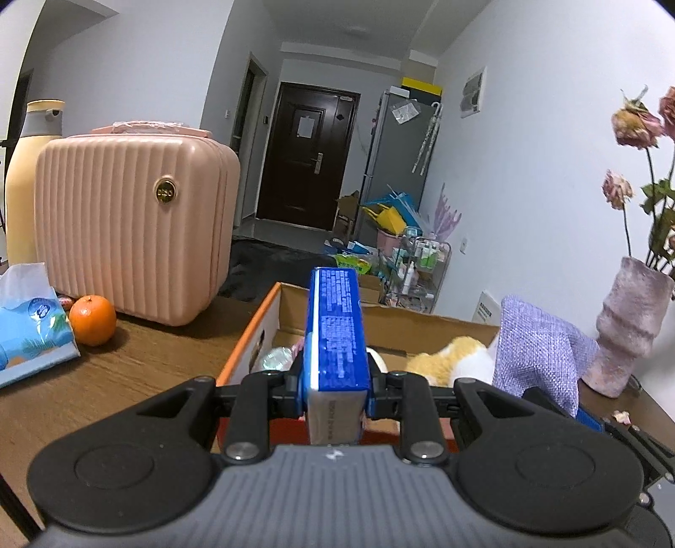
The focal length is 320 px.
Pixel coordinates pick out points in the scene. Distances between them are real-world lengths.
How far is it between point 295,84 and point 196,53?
229.3 centimetres

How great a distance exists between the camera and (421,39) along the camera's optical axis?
2.48 meters

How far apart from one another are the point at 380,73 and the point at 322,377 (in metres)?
4.82

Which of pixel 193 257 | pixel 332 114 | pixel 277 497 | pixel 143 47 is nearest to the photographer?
pixel 277 497

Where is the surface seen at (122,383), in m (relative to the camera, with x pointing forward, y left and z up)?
(0.255, 0.217, -0.104)

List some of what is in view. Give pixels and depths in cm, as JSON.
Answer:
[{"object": "desk", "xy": [106, 380], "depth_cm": 25.1}, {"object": "cardboard box", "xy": [257, 333], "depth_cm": 30.8}, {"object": "blue pack", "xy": [336, 333], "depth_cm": 12.6}]

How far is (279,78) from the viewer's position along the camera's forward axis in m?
3.86

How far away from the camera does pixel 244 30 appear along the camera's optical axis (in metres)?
2.20

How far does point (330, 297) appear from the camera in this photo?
0.466ft

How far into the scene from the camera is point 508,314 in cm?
20.6

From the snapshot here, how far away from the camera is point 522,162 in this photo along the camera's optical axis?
1.17 meters

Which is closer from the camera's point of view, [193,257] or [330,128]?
[193,257]

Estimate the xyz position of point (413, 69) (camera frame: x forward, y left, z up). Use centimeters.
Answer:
(293.1, -88.6, 242.4)

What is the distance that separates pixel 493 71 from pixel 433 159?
1162 mm

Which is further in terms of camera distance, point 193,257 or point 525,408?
point 193,257

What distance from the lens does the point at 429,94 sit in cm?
252.1

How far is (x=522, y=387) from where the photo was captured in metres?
0.17

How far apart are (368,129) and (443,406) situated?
15.244 ft
